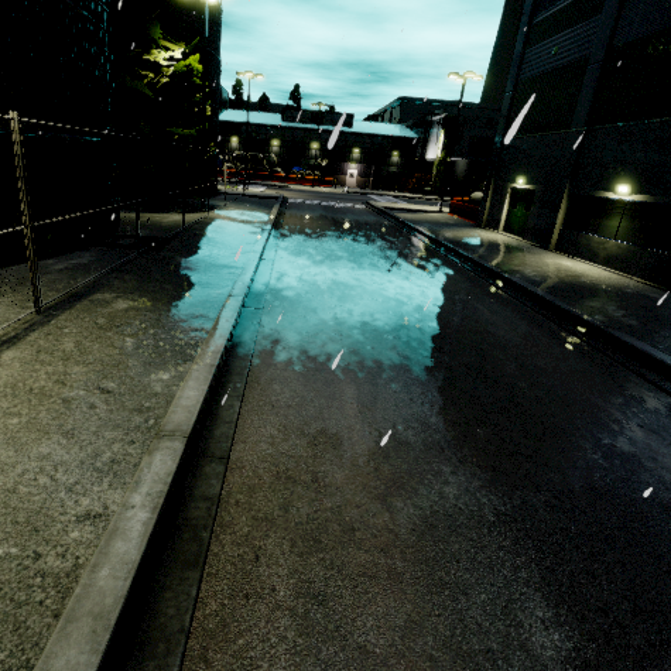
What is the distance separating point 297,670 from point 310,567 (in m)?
0.77

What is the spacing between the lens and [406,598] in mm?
3405

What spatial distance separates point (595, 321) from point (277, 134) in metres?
64.4

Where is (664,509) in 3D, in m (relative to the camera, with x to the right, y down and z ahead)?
(3.24, 1.72, 4.87)

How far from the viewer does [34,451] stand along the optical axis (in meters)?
4.38

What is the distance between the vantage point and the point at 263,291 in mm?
10363

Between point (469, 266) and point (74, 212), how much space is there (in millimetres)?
12629

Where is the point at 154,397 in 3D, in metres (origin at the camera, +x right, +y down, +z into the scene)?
(-2.43, 0.83, 5.84)

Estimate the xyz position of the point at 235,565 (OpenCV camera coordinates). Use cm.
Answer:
(-78, 176, 342)

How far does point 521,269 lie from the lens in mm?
17777

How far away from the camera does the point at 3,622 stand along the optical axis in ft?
9.51

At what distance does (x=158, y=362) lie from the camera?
6792 mm

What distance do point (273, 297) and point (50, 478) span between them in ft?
21.9

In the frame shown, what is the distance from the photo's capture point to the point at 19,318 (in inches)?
266

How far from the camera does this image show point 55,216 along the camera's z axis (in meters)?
11.0

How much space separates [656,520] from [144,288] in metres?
9.30

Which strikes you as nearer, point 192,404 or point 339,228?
point 192,404

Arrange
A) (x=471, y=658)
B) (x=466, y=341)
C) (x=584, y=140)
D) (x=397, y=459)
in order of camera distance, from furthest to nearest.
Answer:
1. (x=584, y=140)
2. (x=466, y=341)
3. (x=397, y=459)
4. (x=471, y=658)

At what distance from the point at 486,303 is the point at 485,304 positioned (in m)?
0.18

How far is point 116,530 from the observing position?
10.4 feet

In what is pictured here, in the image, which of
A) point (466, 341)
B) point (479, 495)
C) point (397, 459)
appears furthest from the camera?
point (466, 341)

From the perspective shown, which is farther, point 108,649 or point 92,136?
point 92,136

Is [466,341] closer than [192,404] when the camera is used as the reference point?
No
